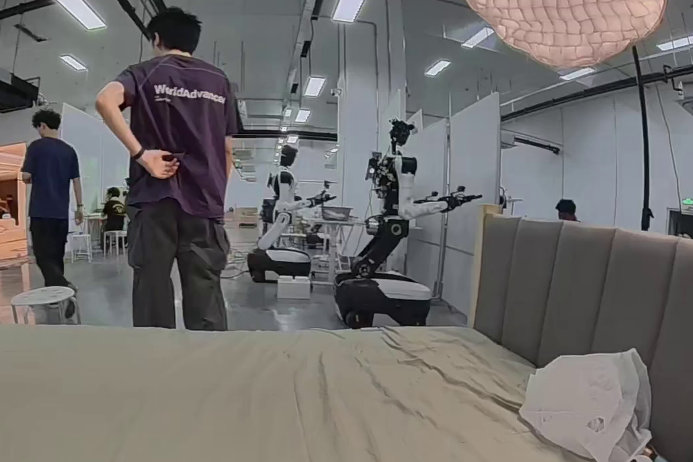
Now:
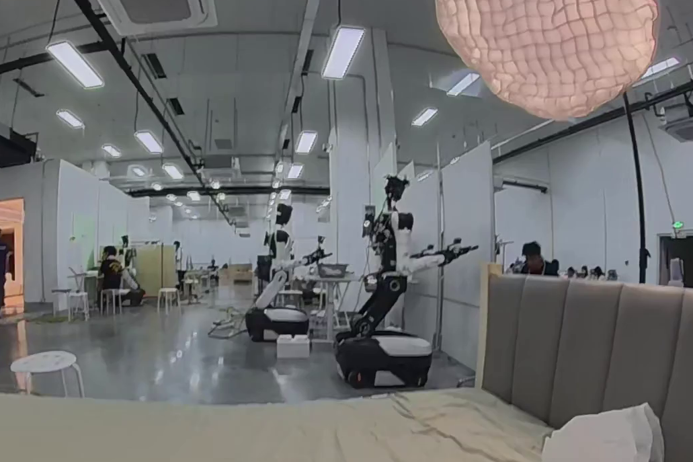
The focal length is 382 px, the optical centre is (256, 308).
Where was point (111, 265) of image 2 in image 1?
[114, 207]
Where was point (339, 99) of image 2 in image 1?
[348, 45]
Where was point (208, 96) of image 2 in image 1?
[214, 39]
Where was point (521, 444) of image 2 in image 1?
[506, 381]
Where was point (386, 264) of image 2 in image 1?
[389, 208]
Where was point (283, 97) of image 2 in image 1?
[291, 41]
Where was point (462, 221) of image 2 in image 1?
[468, 172]
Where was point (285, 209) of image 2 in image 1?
[290, 151]
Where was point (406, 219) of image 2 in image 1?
[410, 163]
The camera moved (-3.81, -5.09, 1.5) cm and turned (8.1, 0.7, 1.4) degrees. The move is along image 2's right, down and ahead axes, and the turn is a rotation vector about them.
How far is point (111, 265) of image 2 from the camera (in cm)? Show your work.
Match in image 1: (114, 207)
Lens distortion: too large to triangulate
Depth: about 651.3 cm
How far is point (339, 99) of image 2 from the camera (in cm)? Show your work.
Match in image 1: (348, 45)
Lens distortion: too large to triangulate
Depth: about 570.1 cm
